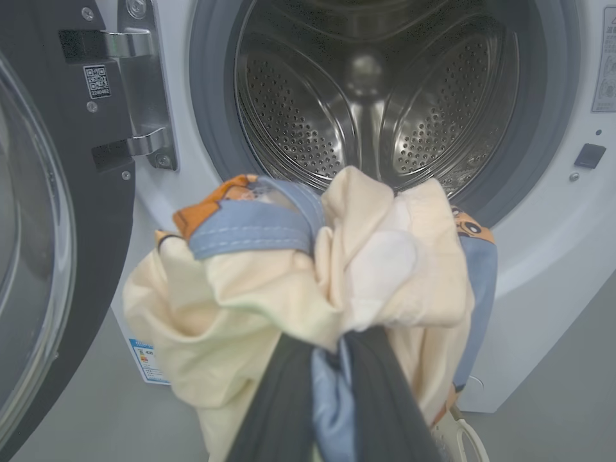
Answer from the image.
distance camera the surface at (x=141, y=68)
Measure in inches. 9.3 inches
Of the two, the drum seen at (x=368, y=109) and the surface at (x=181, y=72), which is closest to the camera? the surface at (x=181, y=72)
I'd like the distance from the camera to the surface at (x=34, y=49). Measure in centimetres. 17.8 centimetres
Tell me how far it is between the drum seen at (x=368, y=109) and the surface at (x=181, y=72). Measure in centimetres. 37.9 centimetres
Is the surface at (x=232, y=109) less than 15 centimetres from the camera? no
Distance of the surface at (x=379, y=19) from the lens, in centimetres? 47.1 centimetres
